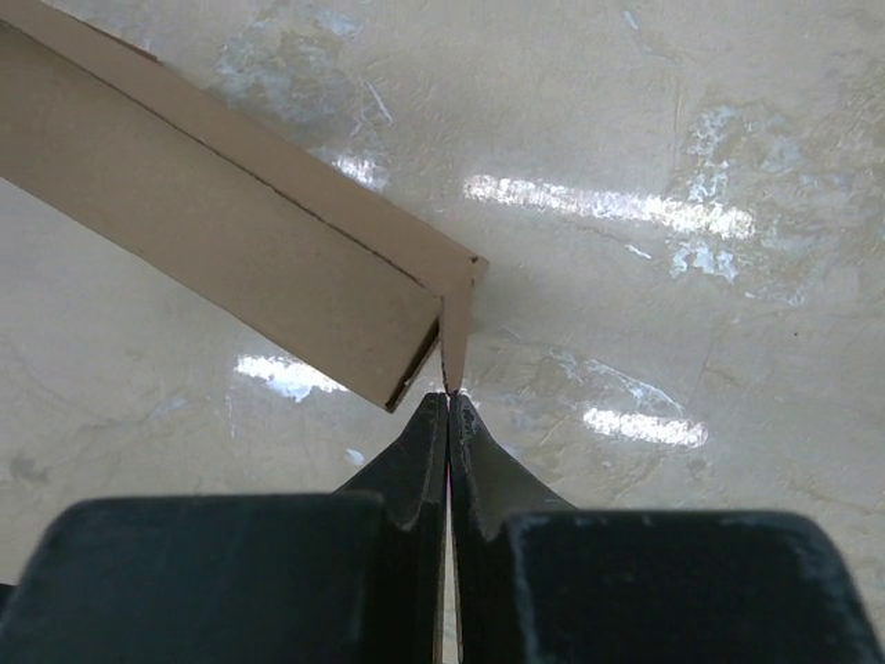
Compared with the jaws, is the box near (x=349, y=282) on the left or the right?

left

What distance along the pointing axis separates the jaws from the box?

39mm

